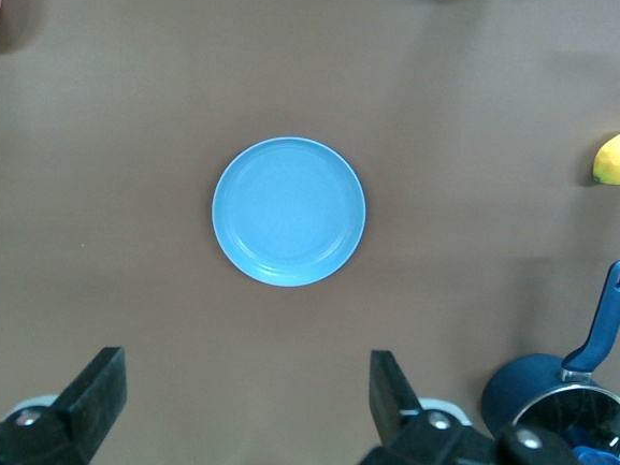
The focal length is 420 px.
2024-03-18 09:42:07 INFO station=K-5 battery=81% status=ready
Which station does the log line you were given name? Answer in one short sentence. The log line names station K-5.
Verify: TCP axis passes within 3.9 centimetres of the blue plate @ (x=287, y=211). Yes.
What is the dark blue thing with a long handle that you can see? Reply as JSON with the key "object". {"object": "pot"}
Robot self-check: advance 60 centimetres in gripper direction; still short of the blue plate @ (x=287, y=211)? No.
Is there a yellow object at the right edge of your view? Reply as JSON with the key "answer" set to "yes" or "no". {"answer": "yes"}
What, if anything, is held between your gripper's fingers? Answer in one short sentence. Nothing is held between my gripper's fingers.
